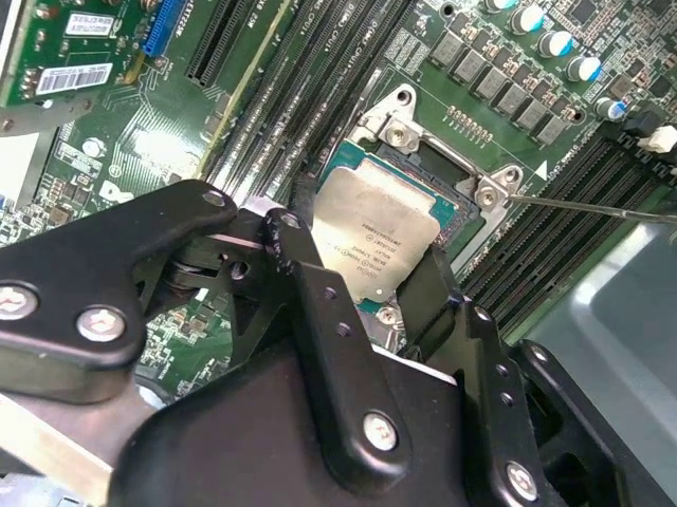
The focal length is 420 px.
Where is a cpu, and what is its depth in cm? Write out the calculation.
Location: (385, 227)
Edge pixels: (317, 196), (418, 261)
Size in the image = √((418 − 317)² + (261 − 196)²) = 120 px
Physical size ≈ 4.2 cm
Depth = focal length × physical size ÷ size in the image = 420 × 4.2 ÷ 120 = 14.7 cm
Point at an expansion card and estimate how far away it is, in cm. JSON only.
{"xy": [73, 64], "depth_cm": 10.9}
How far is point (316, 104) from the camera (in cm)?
16.1
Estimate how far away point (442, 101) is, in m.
0.16
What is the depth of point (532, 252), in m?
0.19
